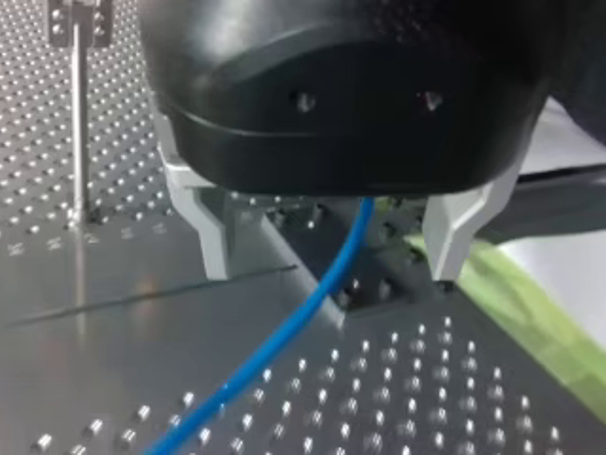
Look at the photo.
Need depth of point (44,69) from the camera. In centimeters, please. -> Approx. 50.3 centimeters.
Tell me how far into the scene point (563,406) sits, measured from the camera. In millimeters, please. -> Approx. 299 millimeters.
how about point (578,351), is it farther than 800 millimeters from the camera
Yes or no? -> No.
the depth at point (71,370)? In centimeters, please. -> Approx. 25.4 centimeters.
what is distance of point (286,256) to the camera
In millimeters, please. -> Approx. 356 millimeters.
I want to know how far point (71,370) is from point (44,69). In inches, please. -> Approx. 13.5 inches.
